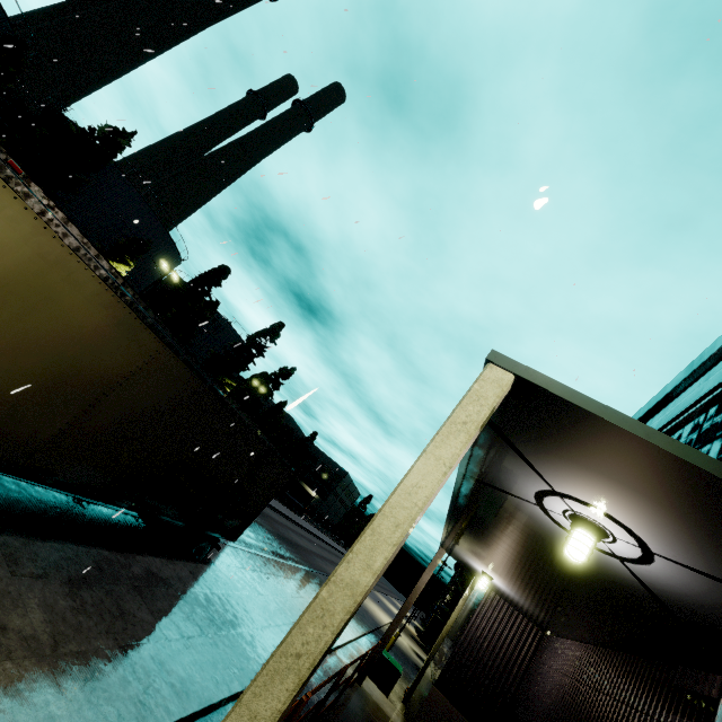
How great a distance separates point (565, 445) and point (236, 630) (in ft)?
29.6

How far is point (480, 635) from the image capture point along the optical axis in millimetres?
11836

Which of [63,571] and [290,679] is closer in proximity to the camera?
[290,679]

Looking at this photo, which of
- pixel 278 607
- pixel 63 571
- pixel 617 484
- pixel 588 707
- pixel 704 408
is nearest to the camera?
pixel 617 484

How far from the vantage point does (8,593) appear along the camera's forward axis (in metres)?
4.52

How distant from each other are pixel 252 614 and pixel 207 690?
4516 mm

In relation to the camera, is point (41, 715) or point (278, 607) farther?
point (278, 607)

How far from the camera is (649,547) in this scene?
143 inches

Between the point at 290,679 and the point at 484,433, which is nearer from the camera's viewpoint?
the point at 290,679

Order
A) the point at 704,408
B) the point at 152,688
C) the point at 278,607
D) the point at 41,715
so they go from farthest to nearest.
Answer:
the point at 278,607 → the point at 152,688 → the point at 704,408 → the point at 41,715

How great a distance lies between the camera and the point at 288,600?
1398cm

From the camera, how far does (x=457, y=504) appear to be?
7383 mm

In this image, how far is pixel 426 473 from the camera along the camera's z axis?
2738mm

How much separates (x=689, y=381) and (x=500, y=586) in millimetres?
8655

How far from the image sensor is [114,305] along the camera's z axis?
4.97m

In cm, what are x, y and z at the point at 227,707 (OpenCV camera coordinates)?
(-235, 610, 634)

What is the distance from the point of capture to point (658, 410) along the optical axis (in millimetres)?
5730

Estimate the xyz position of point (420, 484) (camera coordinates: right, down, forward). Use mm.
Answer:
(443, 924, 2699)

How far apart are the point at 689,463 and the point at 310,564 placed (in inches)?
1224

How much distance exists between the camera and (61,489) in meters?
5.73

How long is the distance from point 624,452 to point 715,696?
4.69m

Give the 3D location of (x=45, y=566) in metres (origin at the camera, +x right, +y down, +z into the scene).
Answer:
(-4.73, 3.09, 5.41)

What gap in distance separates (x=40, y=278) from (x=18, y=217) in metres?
0.69
